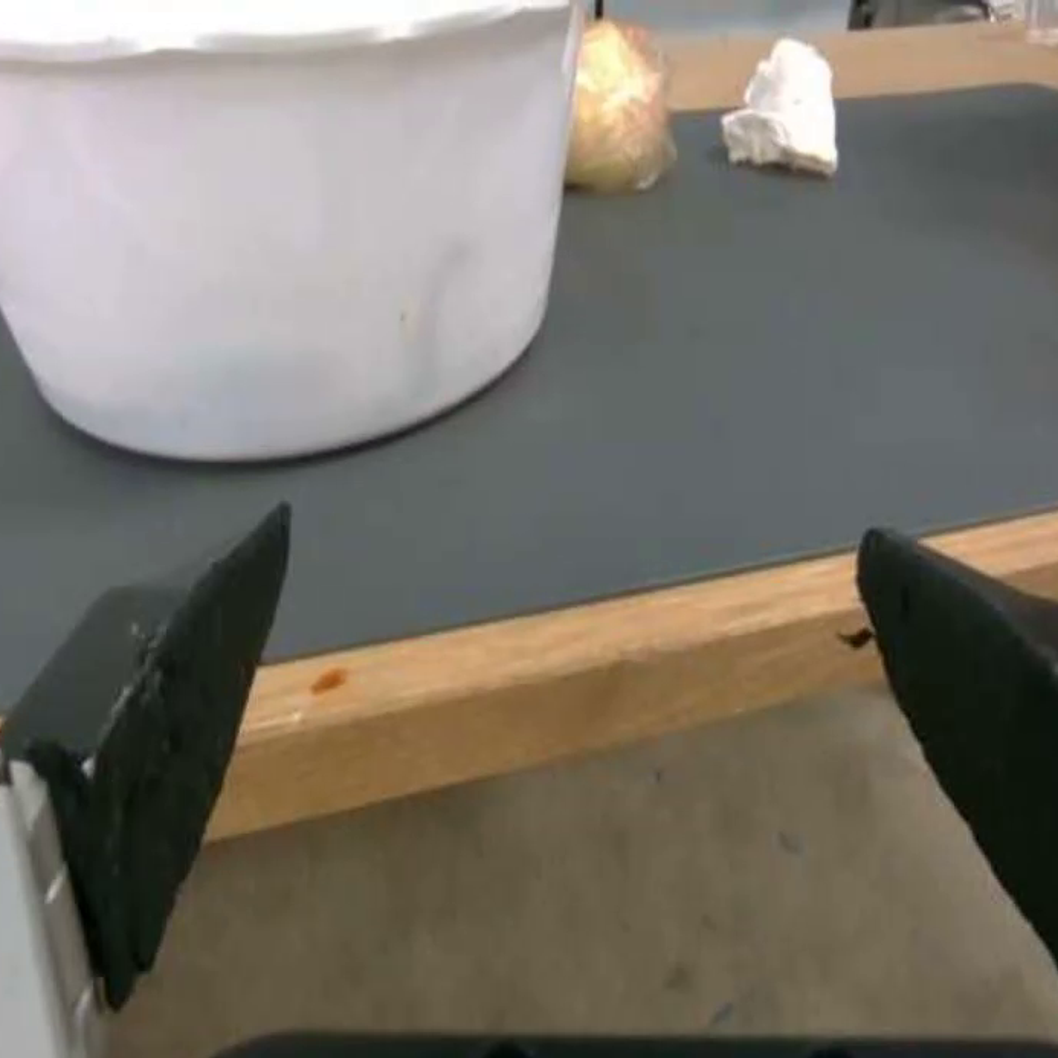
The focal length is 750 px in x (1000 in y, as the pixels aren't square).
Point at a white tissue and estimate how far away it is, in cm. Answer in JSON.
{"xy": [782, 124], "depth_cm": 39.8}
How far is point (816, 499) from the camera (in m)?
0.206
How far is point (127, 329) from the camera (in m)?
0.190
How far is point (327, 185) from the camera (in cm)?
17.5
